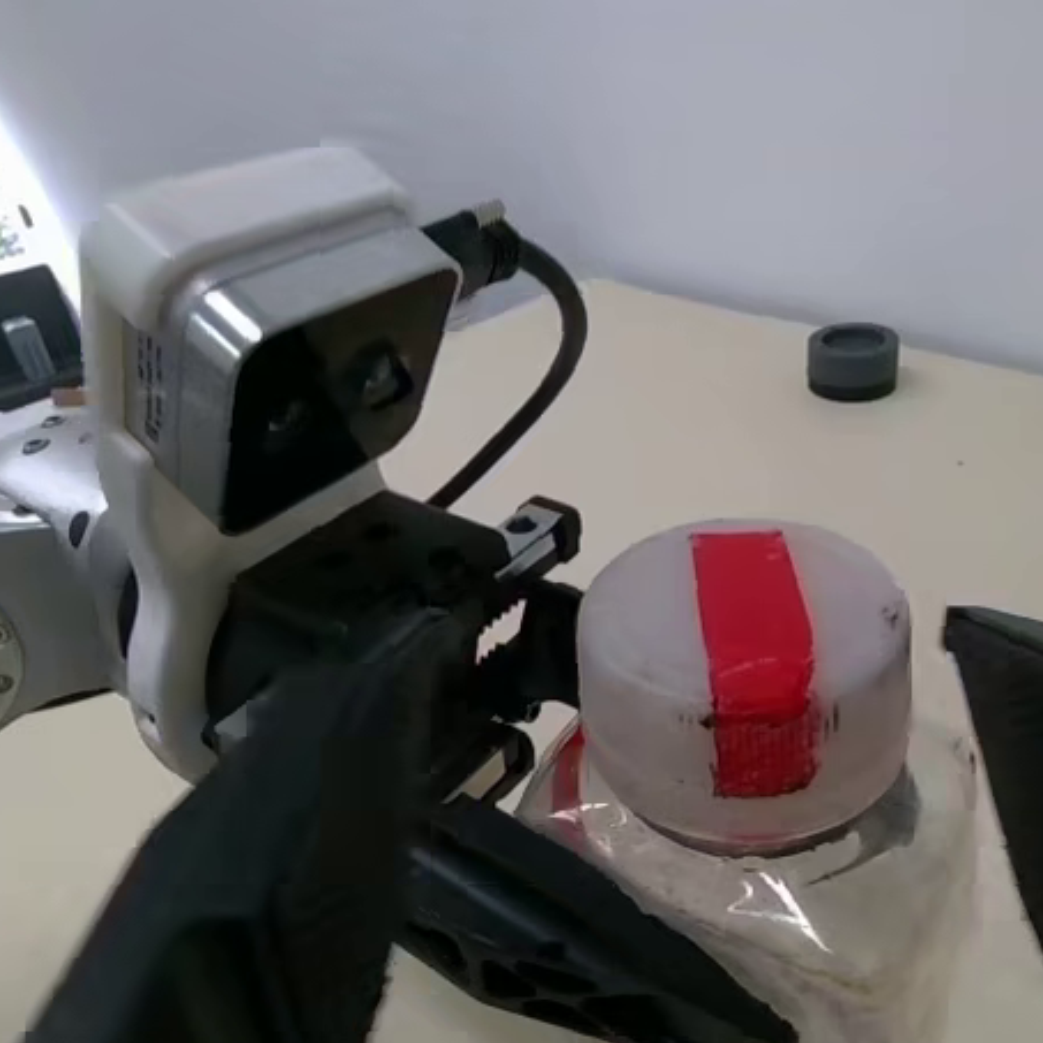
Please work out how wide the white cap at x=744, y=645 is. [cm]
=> 3.9 centimeters, roughly.
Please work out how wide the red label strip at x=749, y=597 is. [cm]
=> 1.1 centimeters, roughly.
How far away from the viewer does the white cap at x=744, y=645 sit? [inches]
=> Close to 4.1 inches.
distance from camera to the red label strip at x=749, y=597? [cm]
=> Its depth is about 11.0 centimeters.
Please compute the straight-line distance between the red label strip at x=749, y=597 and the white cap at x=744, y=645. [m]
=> roughly 0.009 meters
